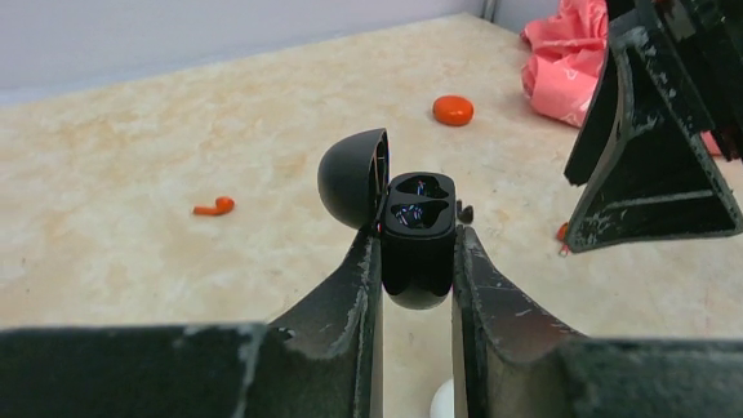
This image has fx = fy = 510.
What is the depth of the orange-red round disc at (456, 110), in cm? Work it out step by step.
Actual size ≈ 4.7 cm
Edges: (434, 110), (474, 110)
Size in the image = 474 - 434 = 40 px
Depth = focal length · actual size / size in the image = 510 · 4.7 / 40 = 59.9 cm
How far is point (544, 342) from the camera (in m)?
0.07
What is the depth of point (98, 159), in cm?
46.3
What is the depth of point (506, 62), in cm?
78.1
